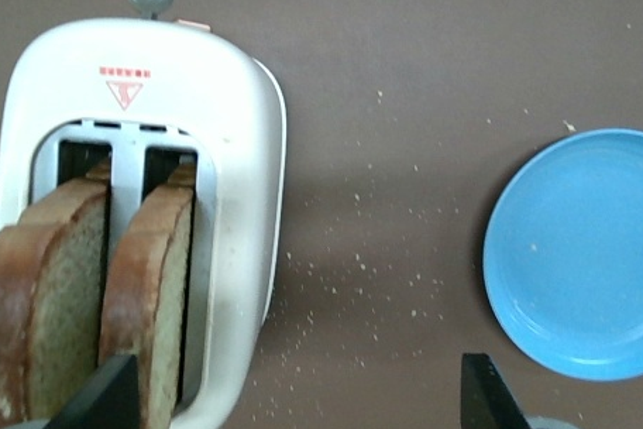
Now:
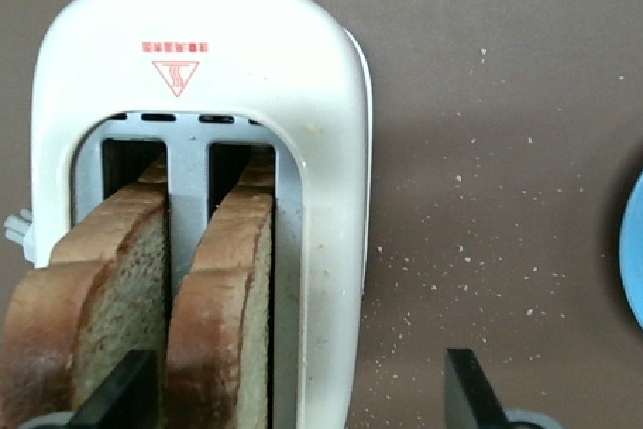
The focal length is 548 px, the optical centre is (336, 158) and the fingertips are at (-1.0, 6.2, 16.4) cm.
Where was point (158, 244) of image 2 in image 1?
[100, 224]
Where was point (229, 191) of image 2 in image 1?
[159, 184]
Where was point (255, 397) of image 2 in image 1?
[170, 336]
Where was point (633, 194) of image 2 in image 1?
[494, 214]
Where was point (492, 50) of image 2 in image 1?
[387, 93]
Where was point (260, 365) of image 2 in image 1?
[176, 320]
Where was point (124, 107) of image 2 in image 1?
[81, 115]
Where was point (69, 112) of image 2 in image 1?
[36, 115]
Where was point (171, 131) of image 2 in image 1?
[117, 137]
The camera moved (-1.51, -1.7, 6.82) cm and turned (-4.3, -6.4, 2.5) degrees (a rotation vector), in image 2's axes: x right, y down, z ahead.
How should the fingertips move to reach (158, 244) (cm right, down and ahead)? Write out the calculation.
Match in image 1: (100, 224)
Lens distortion: small
With the camera's turn undone = (100, 224) rotated by (4.3, 6.4, -2.5) degrees = (173, 189)
Shift in y = 189 - 244 = -55 px
Pixels from centre = 189 - 158 = 31 px
Depth = (focal length · move down - pixels from centre · move ahead) / shift = (548 · (-1.7) - 31 · 6.82) / (-55) = (-931.6 - 211.42) / (-55) = -1143.02 / (-55) = 20.8 cm
Right of the camera = (x - centre x) · depth / focal length = (158 - 336) · 20.8 / 548 = -6.8 cm
Down from the camera = (y - centre y) · depth / focal length = (244 - 158) · 20.8 / 548 = 3.3 cm
Offset = (right, down, depth) - fingertips = (-6.8, 3.3, 20.8) - (-1.0, 6.2, 16.4) = (-5.8, -2.9, 4.4) cm
Would closing now pinch that exact spot? no
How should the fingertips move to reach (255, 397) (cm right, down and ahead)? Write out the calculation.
Match in image 1: (170, 336)
Lens distortion: small
With the camera's turn undone = (170, 336) rotated by (4.3, 6.4, -2.5) degrees = (244, 293)
Shift in y = 293 - 397 = -104 px
Pixels from centre = 293 - 158 = 135 px
Depth = (focal length · move down - pixels from centre · move ahead) / shift = (548 · (-1.7) - 135 · 6.82) / (-104) = (-931.6 - 920.7) / (-104) = -1852.3 / (-104) = 17.8 cm
Right of the camera = (x - centre x) · depth / focal length = (255 - 336) · 17.8 / 548 = -2.6 cm
Down from the camera = (y - centre y) · depth / focal length = (397 - 158) · 17.8 / 548 = 7.8 cm
Offset = (right, down, depth) - fingertips = (-2.6, 7.8, 17.8) - (-1.0, 6.2, 16.4) = (-1.6, 1.6, 1.4) cm
Would closing now pinch that exact spot? maybe
